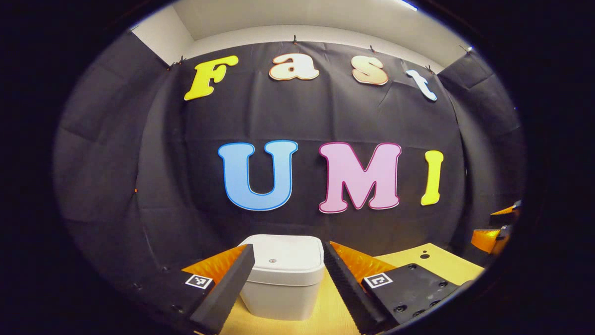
**Question:** Depth of the surface at <349, 232> from the viewer?
**Answer:** Approximately 614 millimeters

**Question:** Estimate the real-world distance between the surface at <344, 220> and the surface at <286, 96>.
**Answer:** Approximately 655 millimeters

**Question:** How much distance separates the camera from the surface at <286, 96>?
**Answer:** Approximately 634 millimeters

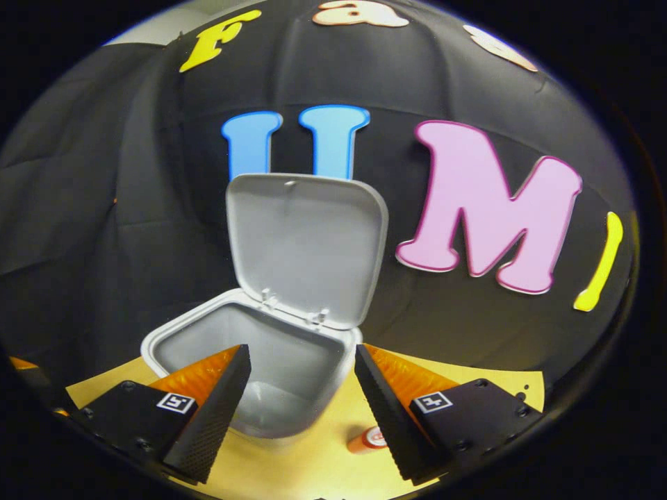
**Question:** Depth of the surface at <267, 257> from the viewer?
**Answer:** Approximately 269 millimeters

**Question:** Estimate the real-world distance between the surface at <190, 150> and the surface at <433, 377>.
**Answer:** Approximately 605 millimeters

**Question:** How much distance separates the camera from the surface at <479, 179>?
**Answer:** Approximately 308 millimeters

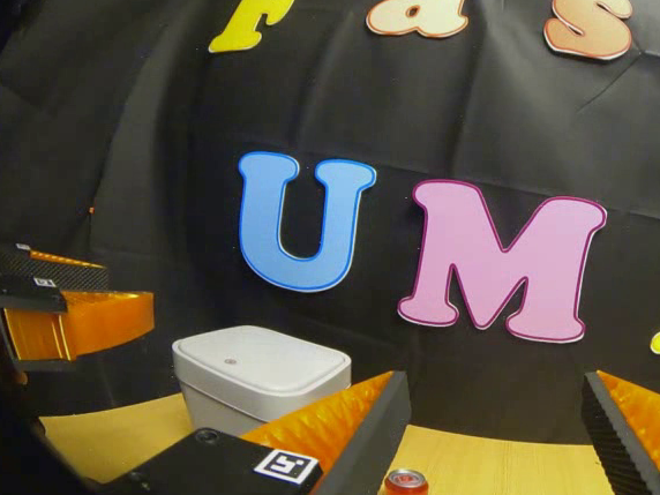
**Question:** Depth of the surface at <577, 439> from the viewer?
**Answer:** Approximately 619 millimeters

**Question:** Estimate the real-world distance between the surface at <629, 187> and the surface at <185, 240>.
**Answer:** Approximately 989 millimeters

**Question:** How much distance separates the camera from the surface at <374, 248>?
**Answer:** Approximately 729 millimeters

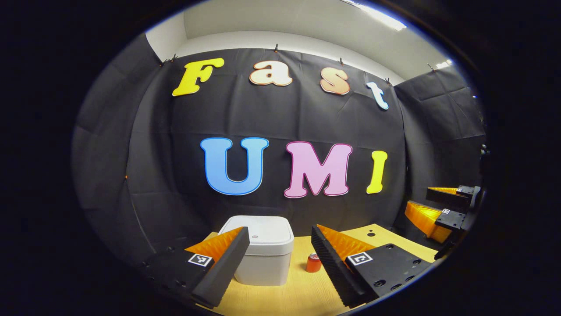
**Question:** Depth of the surface at <348, 225> from the viewer?
**Answer:** Approximately 761 millimeters

**Question:** Estimate the real-world distance between the surface at <307, 265> and the surface at <283, 255>.
**Answer:** Approximately 252 millimeters

**Question:** How much distance separates the camera from the surface at <283, 255>?
**Answer:** Approximately 294 millimeters

